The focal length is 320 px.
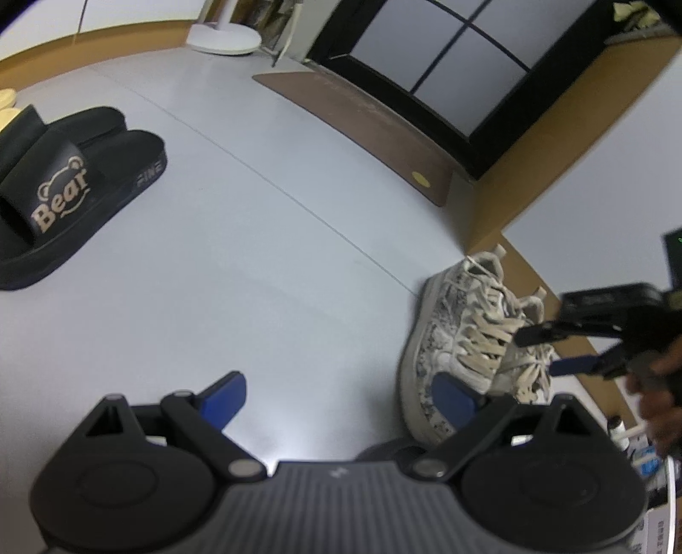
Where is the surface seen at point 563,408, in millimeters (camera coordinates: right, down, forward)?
(70, 33, 77)

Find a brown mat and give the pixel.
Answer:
(362, 124)

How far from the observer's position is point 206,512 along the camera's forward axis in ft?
0.153

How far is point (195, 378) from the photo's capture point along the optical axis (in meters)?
0.244

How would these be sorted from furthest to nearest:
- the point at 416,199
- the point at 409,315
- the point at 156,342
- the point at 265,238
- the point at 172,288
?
the point at 416,199 > the point at 409,315 > the point at 265,238 > the point at 172,288 > the point at 156,342

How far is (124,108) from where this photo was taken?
0.355 m

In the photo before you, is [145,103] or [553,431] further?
[145,103]

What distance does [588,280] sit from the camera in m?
0.502

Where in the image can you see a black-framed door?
(426, 56)

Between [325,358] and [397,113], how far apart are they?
2.996ft

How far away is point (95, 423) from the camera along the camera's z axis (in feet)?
0.224

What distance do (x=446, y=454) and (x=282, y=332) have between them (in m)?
0.260

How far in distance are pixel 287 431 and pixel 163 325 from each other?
0.473 ft

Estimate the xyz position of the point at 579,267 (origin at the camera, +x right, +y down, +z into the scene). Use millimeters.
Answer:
(479, -72, 497)

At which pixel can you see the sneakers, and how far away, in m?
[460, 333], 0.342 m

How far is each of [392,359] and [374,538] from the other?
0.331 meters

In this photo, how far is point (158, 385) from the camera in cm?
22.5

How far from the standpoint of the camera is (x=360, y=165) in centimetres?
58.5

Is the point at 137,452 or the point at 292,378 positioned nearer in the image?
the point at 137,452

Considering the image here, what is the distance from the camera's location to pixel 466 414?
104 mm
